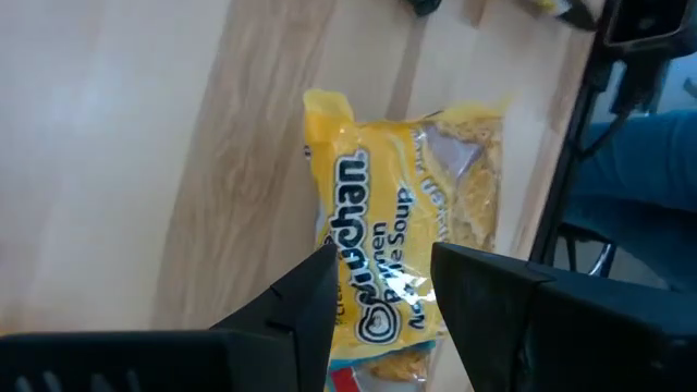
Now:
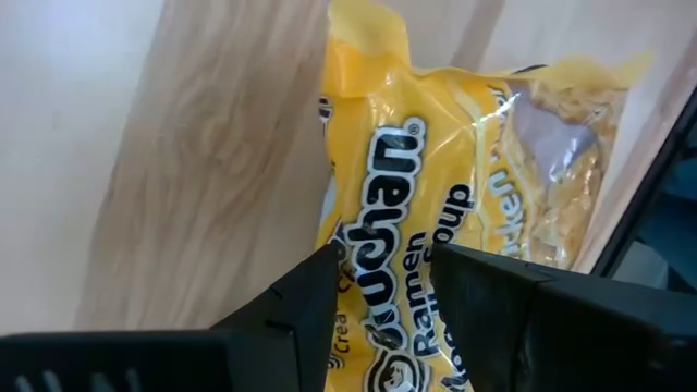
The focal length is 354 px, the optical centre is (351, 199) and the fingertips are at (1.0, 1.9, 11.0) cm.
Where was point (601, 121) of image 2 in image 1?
[486, 139]
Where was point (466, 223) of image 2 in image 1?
[412, 214]
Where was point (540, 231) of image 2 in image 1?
[457, 213]
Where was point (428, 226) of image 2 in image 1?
[388, 219]
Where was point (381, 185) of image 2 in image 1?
[346, 191]
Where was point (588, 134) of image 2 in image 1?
[479, 148]
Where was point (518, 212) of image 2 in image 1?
[443, 203]
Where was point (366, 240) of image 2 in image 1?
[342, 227]
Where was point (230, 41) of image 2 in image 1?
[242, 117]
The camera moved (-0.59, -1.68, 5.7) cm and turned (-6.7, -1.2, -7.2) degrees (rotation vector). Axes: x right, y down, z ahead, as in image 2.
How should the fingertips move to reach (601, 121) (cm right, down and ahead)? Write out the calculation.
In image 1: (486, 139)
Lens distortion: small
Without the rotation = (486, 139) rotated by (6.7, 1.2, 7.2) degrees = (507, 113)
Shift in x = 507 - 601 = -94 px
Pixels from centre = 507 - 351 = 156 px
Depth = (focal length * move right - pixels from centre * move ahead) / shift = (354 * (-0.59) - 156 * 5.7) / (-94) = (-208.86 - 889.2) / (-94) = -1098.06 / (-94) = 11.7 cm
Right of the camera = (x - centre x) * depth / focal length = (601 - 351) * 11.7 / 354 = 8.3 cm
Down from the camera = (y - centre y) * depth / focal length = (121 - 199) * 11.7 / 354 = -2.6 cm
From the fingertips = (right, down, depth) - fingertips = (8.3, -2.6, 11.7) - (1.0, 1.9, 11.0) = (7.3, -4.5, 0.7) cm
Is that point where the fingertips would close? no
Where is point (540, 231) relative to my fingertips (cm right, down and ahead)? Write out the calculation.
In image 1: (457, 213)
Lens distortion: small
Without the rotation = (457, 213) rotated by (6.7, 1.2, 7.2) degrees = (465, 185)
Shift in x = 465 - 540 = -75 px
Pixels from centre = 465 - 351 = 114 px
Depth = (focal length * move right - pixels from centre * move ahead) / shift = (354 * (-0.59) - 114 * 5.7) / (-75) = (-208.86 - 649.8) / (-75) = -858.66 / (-75) = 11.4 cm
Right of the camera = (x - centre x) * depth / focal length = (540 - 351) * 11.4 / 354 = 6.1 cm
Down from the camera = (y - centre y) * depth / focal length = (231 - 199) * 11.4 / 354 = 1.0 cm
From the fingertips = (right, down, depth) - fingertips = (6.1, 1.0, 11.4) - (1.0, 1.9, 11.0) = (5.1, -0.9, 0.4) cm
Is that point where the fingertips would close? no
